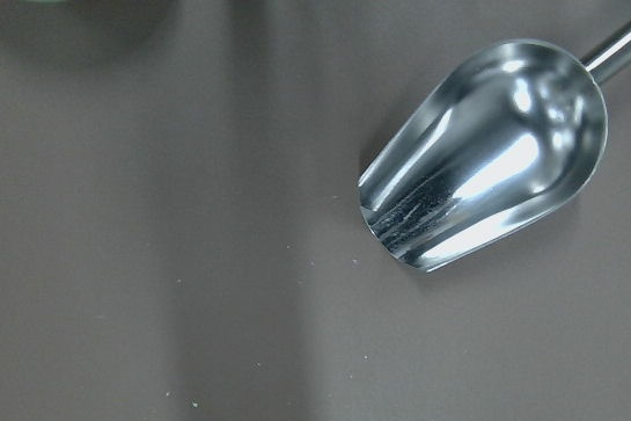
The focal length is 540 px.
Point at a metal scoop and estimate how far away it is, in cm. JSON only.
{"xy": [486, 150], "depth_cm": 31.3}
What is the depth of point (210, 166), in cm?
34.1
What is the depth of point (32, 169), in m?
0.34
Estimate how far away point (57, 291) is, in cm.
35.2
